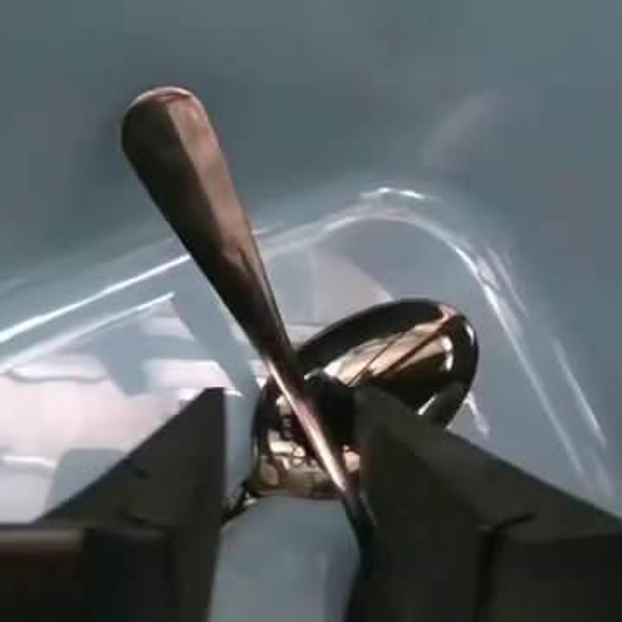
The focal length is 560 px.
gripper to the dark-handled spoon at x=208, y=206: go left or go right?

left

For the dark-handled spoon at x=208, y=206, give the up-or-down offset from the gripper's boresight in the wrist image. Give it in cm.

up: 3.9

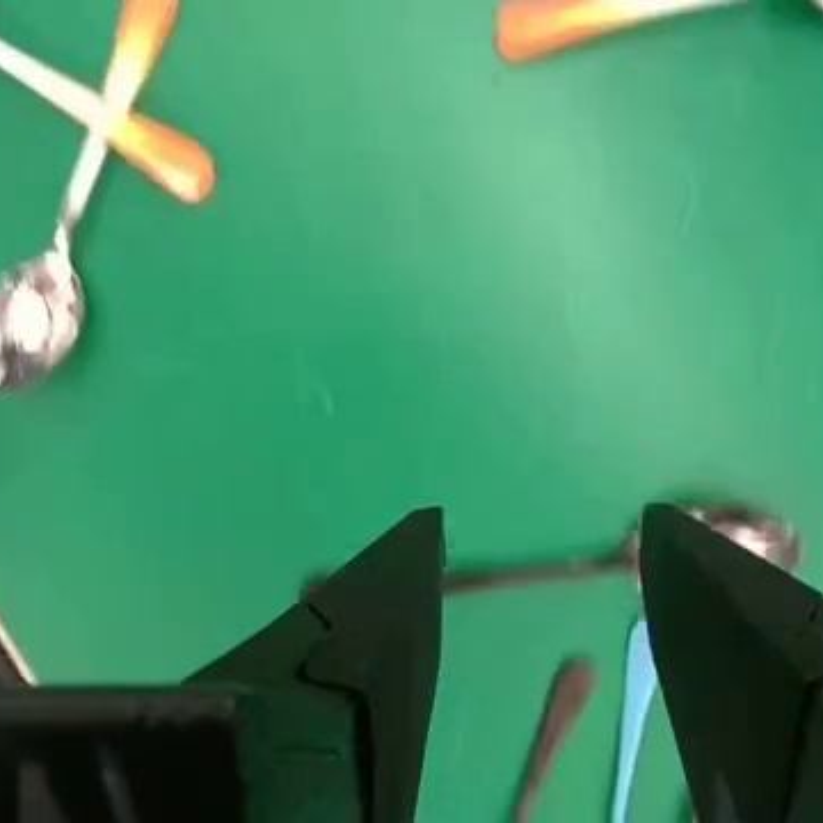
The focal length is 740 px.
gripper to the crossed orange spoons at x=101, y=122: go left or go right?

left

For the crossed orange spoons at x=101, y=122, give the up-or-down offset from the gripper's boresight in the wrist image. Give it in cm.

up: 6.1

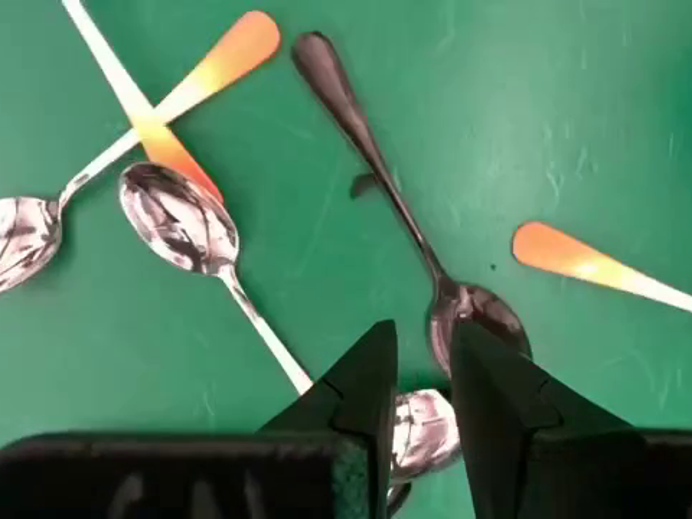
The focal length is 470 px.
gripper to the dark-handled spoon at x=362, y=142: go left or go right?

left

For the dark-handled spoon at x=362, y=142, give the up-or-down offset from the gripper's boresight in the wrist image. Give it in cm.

up: 3.3

